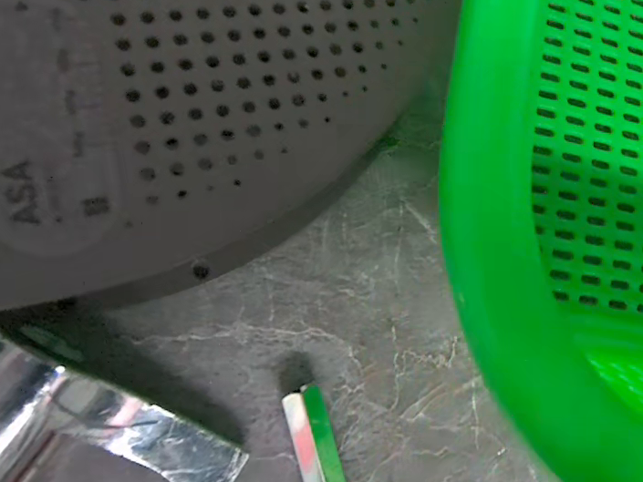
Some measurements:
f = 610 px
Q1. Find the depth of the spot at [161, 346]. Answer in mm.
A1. 192 mm

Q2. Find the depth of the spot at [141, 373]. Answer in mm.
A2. 191 mm

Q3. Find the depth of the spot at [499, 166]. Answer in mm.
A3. 107 mm

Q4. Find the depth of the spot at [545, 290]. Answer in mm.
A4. 107 mm

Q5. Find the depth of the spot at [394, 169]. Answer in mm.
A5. 204 mm

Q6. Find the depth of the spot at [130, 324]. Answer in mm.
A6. 192 mm

